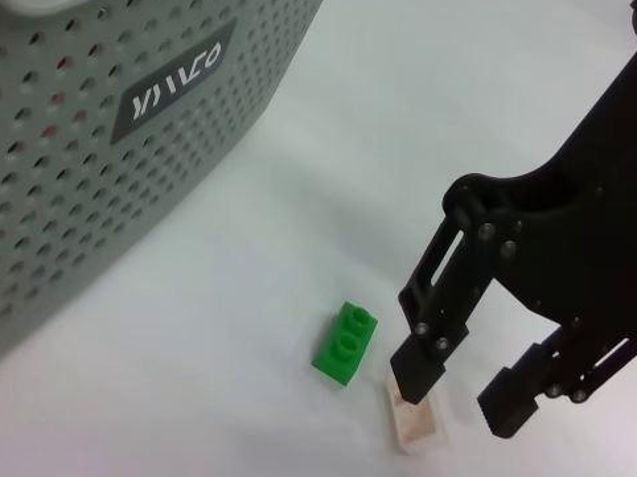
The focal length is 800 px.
Measure the green block at (x=348, y=342) for me, longest side.
=> Around 3.1 cm, longest side.
What distance separates the pale block at (x=414, y=422) from the camera?
=> Looks like 30.2 cm.
